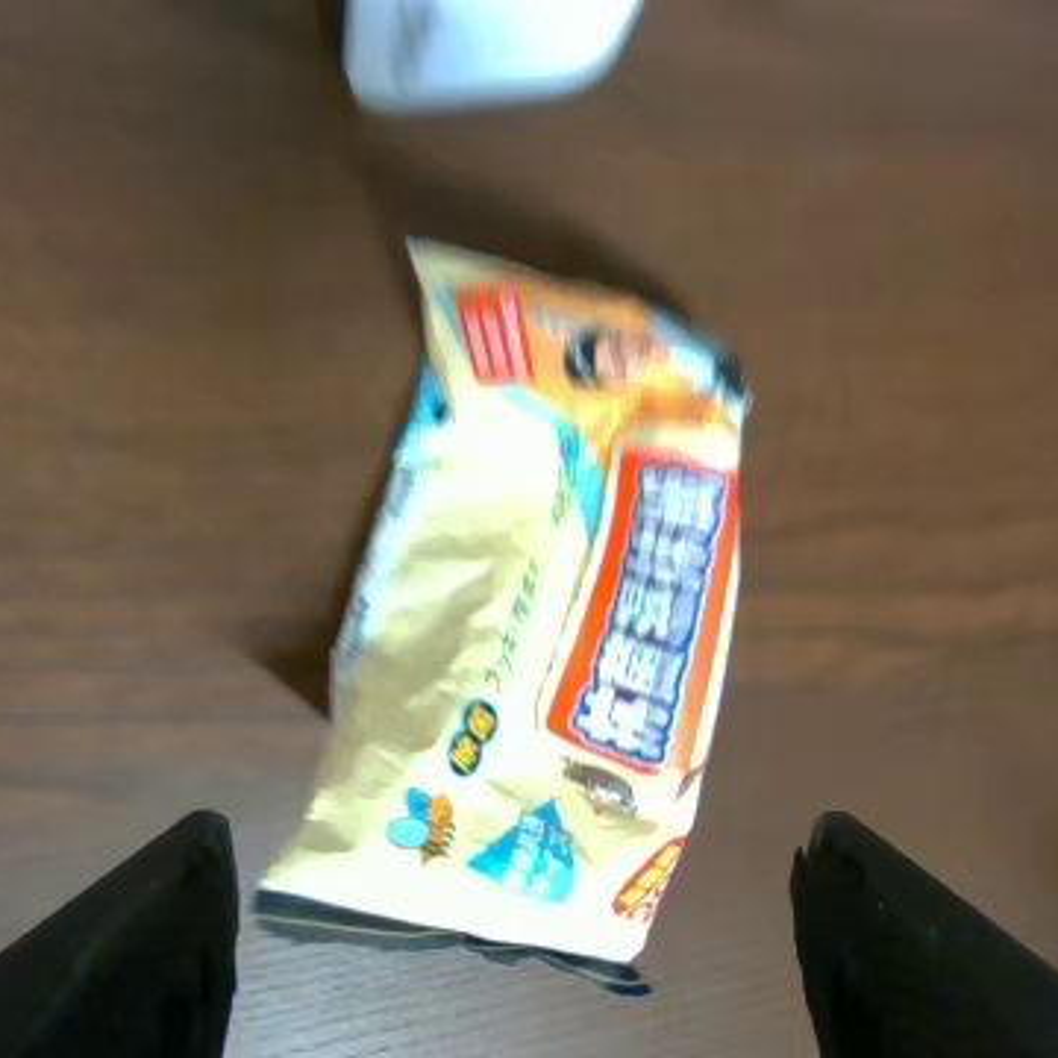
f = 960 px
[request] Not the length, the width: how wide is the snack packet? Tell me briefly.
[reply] About 10.4 cm across.
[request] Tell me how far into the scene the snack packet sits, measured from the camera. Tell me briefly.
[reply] It's about 25.7 cm away.
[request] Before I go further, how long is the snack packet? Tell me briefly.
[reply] Somewhere around 18.2 cm.
